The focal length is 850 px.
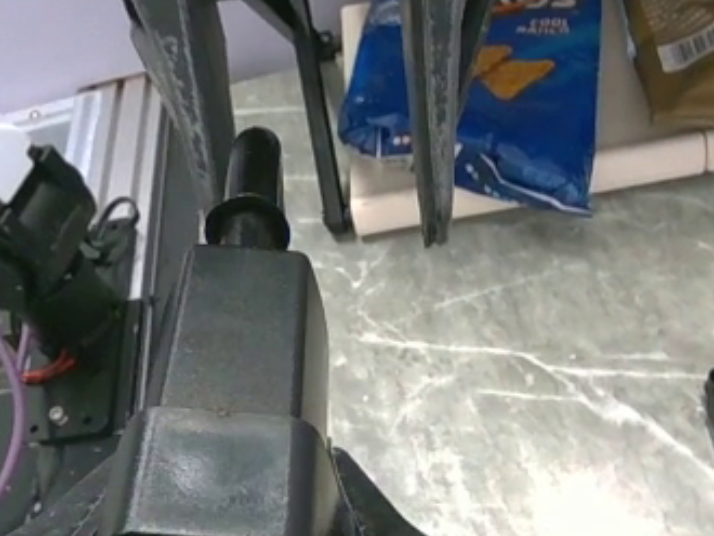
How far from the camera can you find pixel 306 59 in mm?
618

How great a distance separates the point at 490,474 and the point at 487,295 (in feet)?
0.424

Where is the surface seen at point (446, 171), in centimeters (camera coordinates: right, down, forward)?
(1.7, -1.8, 17.2)

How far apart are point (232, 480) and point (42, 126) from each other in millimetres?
779

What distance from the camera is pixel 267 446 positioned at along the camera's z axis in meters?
0.094

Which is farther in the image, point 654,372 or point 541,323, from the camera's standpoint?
point 541,323

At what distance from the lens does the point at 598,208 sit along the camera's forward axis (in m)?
0.592

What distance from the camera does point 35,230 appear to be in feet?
1.650

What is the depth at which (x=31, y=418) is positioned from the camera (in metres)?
0.558

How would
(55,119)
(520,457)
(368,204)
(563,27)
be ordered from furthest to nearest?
(55,119) → (563,27) → (368,204) → (520,457)

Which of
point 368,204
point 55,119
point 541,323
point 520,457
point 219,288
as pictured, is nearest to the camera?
point 219,288

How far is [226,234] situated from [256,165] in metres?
0.022

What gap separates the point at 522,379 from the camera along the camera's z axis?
1.694ft

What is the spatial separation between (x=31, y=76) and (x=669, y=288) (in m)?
0.597

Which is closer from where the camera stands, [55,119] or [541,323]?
[541,323]

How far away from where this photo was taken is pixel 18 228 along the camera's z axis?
0.491 meters

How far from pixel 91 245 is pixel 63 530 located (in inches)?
22.25

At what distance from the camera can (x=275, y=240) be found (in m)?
0.141

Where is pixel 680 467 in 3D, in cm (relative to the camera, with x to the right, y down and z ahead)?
(17.1, 10.7, 46.2)

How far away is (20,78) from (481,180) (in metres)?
0.480

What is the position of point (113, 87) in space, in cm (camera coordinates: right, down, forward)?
(-23.2, -17.1, 80.9)

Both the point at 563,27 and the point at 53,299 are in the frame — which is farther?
the point at 563,27

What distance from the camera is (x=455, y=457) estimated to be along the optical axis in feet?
1.610
